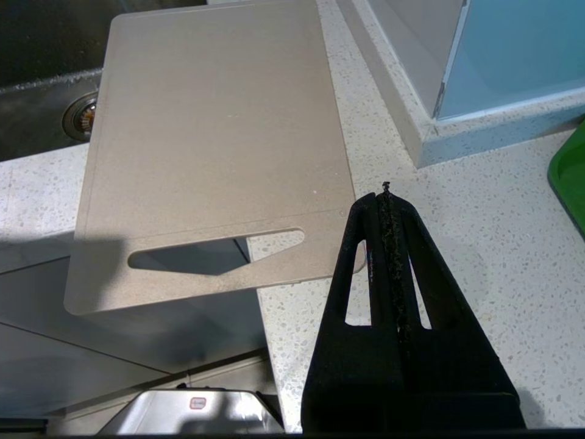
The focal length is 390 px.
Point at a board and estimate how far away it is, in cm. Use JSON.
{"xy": [215, 146], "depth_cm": 37.7}
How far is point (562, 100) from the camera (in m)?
0.35
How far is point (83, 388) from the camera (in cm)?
86.0
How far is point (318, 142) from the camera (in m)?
0.38
